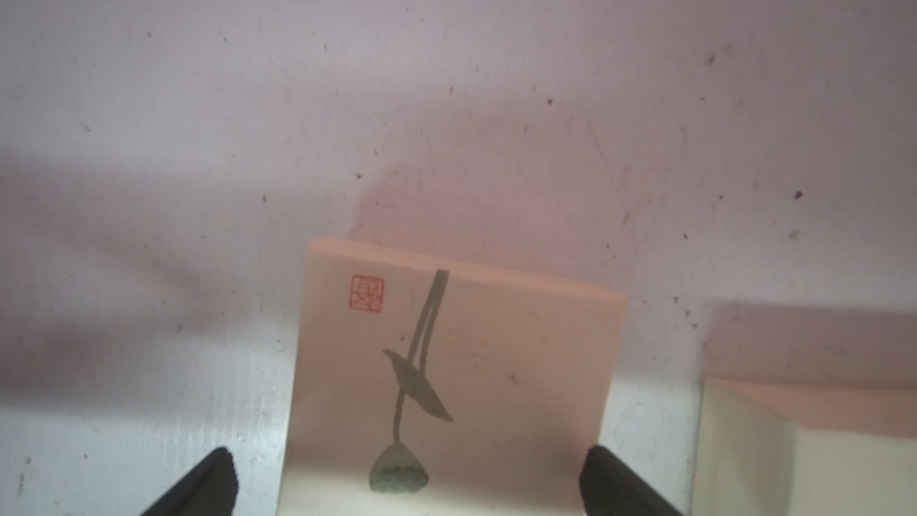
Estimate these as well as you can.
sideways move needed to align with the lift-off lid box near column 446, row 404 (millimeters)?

9 mm to the right

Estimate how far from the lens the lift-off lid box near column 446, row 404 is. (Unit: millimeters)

98 mm

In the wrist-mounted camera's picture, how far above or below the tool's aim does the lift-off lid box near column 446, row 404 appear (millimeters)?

12 mm up

